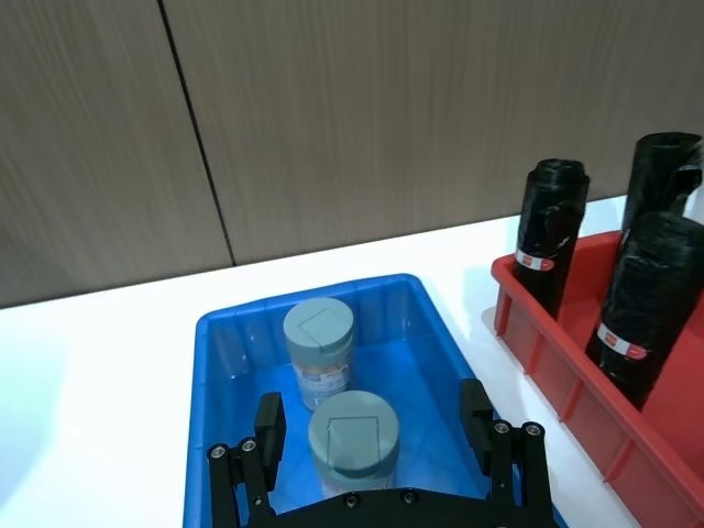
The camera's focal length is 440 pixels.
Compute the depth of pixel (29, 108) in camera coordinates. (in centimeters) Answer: Around 37 cm
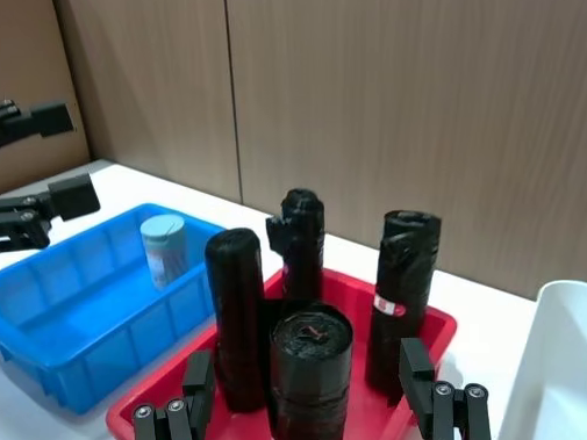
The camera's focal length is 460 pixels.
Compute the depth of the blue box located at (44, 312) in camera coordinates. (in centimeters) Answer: Around 51 cm
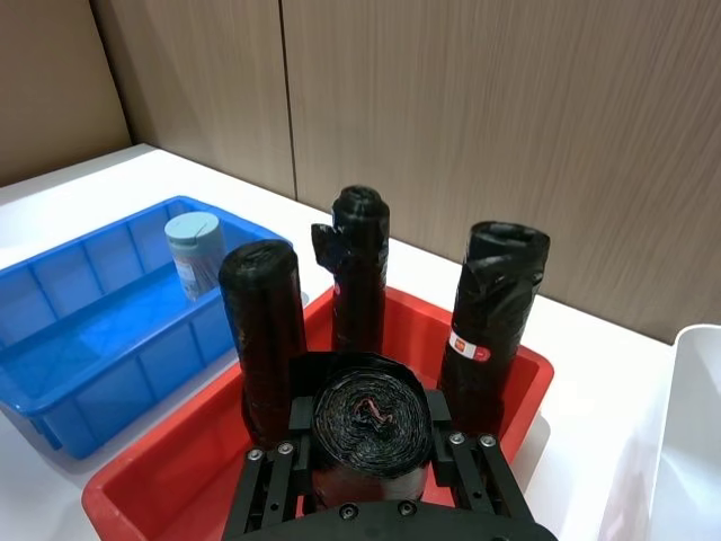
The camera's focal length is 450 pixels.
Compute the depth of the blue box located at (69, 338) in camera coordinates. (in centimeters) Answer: Around 40 cm
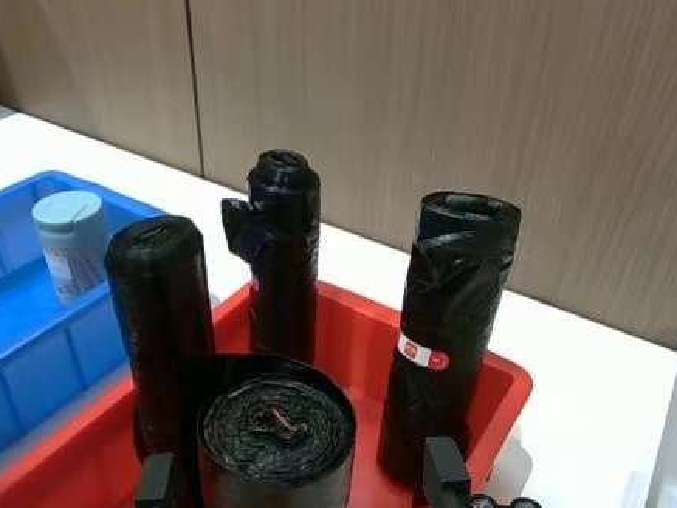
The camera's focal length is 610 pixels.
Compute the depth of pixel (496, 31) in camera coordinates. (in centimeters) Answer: Around 43 cm
